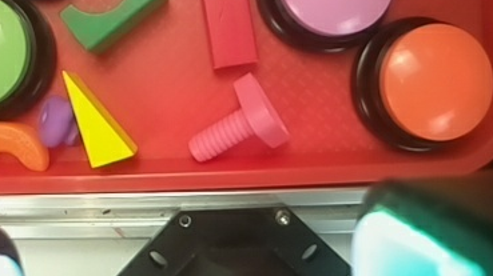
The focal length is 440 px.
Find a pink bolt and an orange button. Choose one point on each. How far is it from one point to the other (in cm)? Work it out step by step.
Pink bolt: pixel (254, 119), depth ≈ 24.7 cm
Orange button: pixel (436, 70), depth ≈ 25.6 cm
Difference across the image ≈ 11.3 cm
Depth difference = 25.6 − 24.7 = 0.9 cm
Distance = √(difference across the image² + depth difference²) = √(11.3² + 0.9²) = 11.3 cm
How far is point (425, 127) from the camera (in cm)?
25.6
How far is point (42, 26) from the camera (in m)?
0.28
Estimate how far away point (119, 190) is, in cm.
27.6
